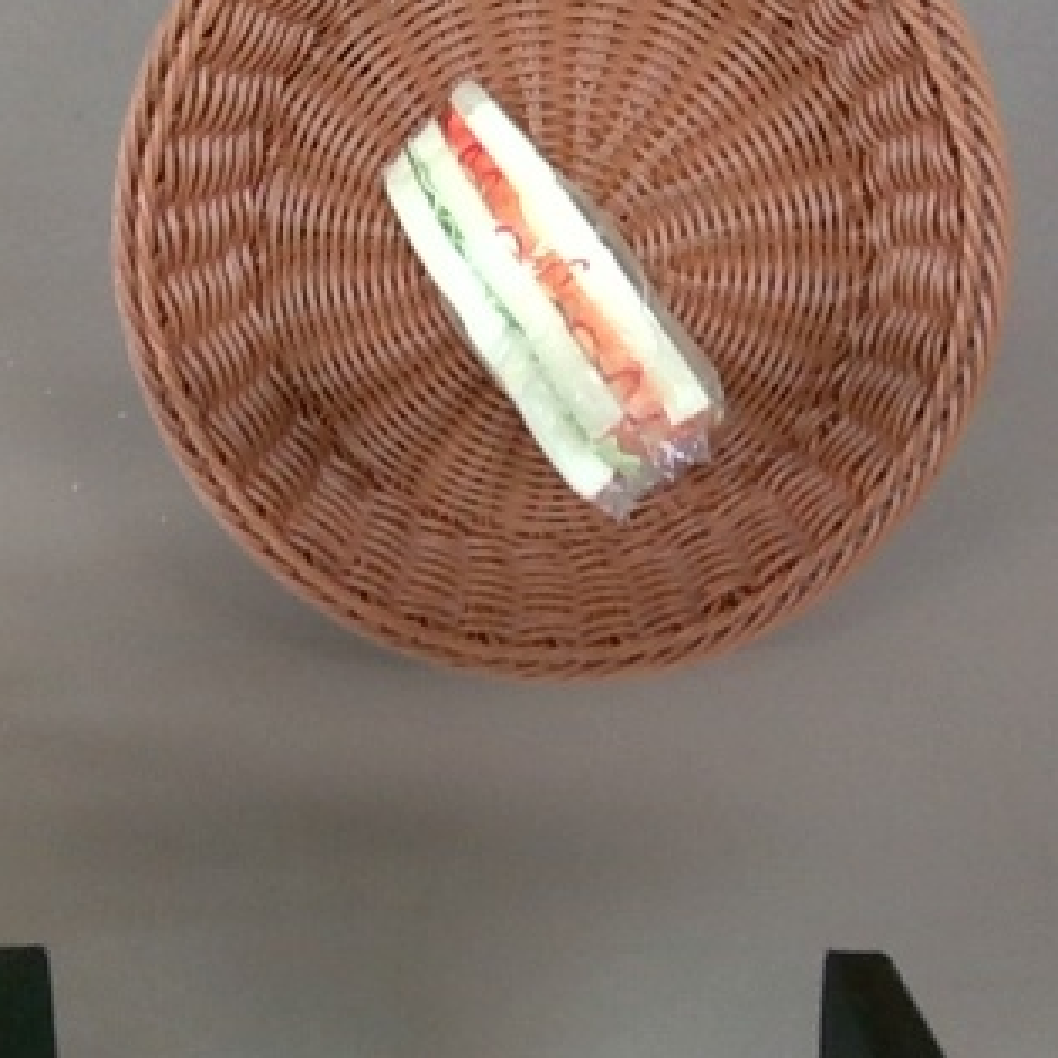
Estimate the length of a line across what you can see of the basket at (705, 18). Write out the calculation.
Real span ≈ 28.7 cm
Opposite edges: (116, 222), (1005, 222)
Apparent span = 1005 − 116 = 889 px
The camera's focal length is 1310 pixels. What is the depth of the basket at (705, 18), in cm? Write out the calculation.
Depth = focal length × real span ÷ apparent span = 1310 × 28.7 ÷ 889 = 42.3 cm
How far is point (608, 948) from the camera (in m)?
0.579
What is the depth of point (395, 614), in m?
0.472
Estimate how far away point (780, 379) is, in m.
0.479
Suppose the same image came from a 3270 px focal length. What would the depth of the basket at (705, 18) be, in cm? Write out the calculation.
Depth = focal length × real span ÷ apparent span = 3270 × 28.7 ÷ 889 = 105.6 cm
